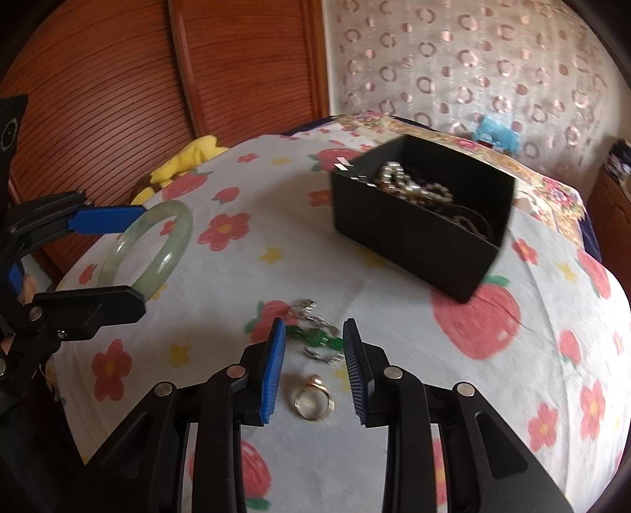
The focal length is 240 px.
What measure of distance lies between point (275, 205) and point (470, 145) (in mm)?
1243

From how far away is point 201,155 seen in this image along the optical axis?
51.6cm

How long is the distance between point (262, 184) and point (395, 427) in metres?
0.28

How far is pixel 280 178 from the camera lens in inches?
10.97

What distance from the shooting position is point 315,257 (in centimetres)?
18.8

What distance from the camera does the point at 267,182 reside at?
274 mm

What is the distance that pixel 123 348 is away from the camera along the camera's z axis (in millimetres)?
143

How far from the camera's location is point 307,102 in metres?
1.06

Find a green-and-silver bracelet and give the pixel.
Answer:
(316, 337)

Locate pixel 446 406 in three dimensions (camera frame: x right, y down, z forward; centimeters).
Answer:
(4.5, 4.7, 6.3)

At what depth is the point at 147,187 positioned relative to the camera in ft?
1.57

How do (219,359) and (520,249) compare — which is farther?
(520,249)

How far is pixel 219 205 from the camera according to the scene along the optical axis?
0.832ft

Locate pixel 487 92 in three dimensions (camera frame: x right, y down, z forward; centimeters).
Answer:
(127.0, -126.9, 108.1)

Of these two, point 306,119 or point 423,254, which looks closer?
point 423,254

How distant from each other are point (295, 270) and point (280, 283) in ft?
0.05

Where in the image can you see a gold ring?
(314, 403)

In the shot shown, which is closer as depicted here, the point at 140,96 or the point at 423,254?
the point at 423,254

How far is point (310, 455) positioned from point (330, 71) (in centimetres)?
245.0
